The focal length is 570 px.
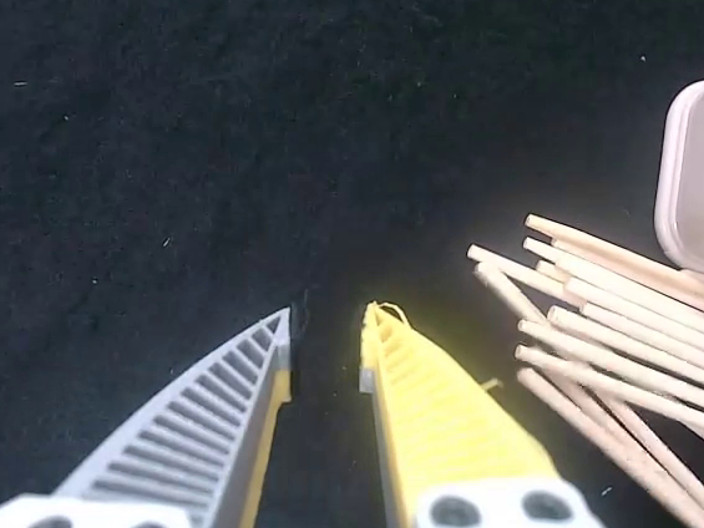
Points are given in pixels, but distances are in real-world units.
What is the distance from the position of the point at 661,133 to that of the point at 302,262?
0.462 ft

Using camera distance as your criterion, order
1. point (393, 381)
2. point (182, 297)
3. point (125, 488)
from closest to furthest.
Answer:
1. point (125, 488)
2. point (393, 381)
3. point (182, 297)

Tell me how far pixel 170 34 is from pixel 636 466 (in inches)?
8.76

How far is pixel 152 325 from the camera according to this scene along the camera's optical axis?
19.5 centimetres

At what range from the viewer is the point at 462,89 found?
206 mm

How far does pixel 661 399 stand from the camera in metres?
0.201

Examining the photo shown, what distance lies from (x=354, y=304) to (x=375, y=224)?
29 mm

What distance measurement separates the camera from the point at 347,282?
200 mm

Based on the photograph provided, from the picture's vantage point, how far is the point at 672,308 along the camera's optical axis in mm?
204

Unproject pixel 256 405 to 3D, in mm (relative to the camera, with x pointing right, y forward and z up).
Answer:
(-17, 99, -24)

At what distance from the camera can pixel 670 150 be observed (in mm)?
207

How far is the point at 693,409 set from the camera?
20.3 centimetres

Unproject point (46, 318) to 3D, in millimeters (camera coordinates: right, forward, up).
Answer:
(-103, 193, -18)

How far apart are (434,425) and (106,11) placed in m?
0.186

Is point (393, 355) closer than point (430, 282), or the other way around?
point (393, 355)

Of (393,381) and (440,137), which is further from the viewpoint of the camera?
(440,137)

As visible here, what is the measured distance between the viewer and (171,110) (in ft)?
0.653
